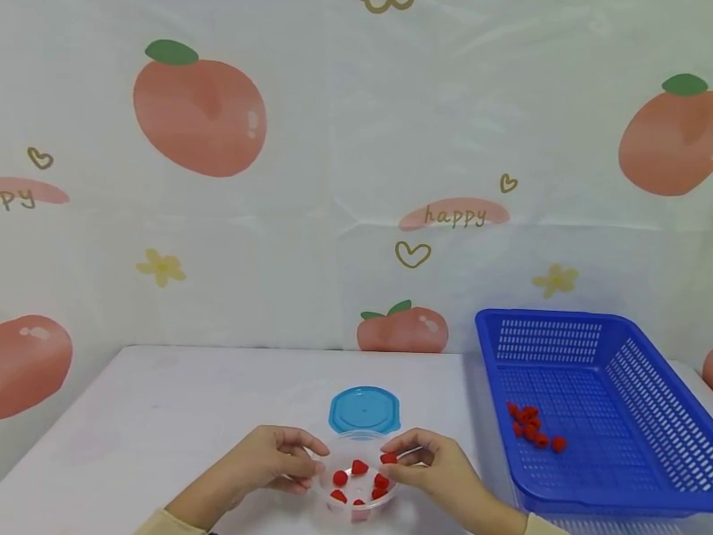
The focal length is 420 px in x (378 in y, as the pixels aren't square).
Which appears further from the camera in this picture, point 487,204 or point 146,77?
point 487,204

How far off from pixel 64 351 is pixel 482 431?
654mm

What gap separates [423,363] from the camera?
707 millimetres

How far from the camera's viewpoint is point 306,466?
0.459m

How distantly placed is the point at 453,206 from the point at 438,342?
276 millimetres

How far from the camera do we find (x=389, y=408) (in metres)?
0.619

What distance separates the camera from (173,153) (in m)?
0.570

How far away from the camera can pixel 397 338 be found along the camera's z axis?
72.0 centimetres

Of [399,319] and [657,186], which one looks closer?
[657,186]

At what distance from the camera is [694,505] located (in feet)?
1.237

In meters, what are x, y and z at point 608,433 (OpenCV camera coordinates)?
(0.360, 0.264, 0.559)

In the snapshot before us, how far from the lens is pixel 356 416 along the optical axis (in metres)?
0.614

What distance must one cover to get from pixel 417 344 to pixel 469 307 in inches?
4.66

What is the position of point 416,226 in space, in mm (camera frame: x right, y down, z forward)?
(86, -64, 586)

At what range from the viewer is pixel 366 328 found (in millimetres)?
718

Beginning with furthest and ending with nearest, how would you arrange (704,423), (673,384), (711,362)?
(711,362) → (673,384) → (704,423)

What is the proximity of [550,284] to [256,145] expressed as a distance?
0.491 metres

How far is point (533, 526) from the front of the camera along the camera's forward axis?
35.9cm

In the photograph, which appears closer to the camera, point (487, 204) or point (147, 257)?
point (487, 204)

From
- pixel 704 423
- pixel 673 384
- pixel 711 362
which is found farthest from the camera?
pixel 711 362

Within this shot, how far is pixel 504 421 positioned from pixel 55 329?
0.672 metres

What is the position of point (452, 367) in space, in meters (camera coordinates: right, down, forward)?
(0.163, 0.188, 0.696)

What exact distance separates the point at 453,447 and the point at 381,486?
128mm
